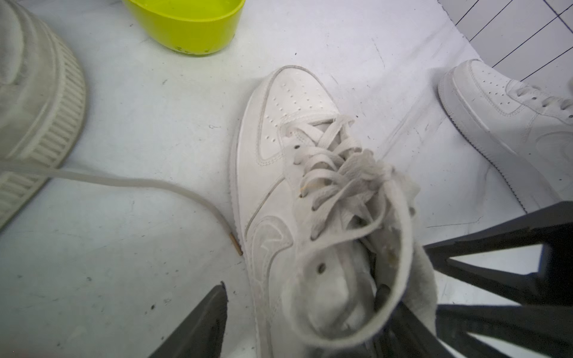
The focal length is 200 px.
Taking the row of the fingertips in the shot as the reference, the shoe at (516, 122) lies above it.
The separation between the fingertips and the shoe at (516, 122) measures 35 centimetres.
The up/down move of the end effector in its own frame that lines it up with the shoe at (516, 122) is 3 centimetres up.
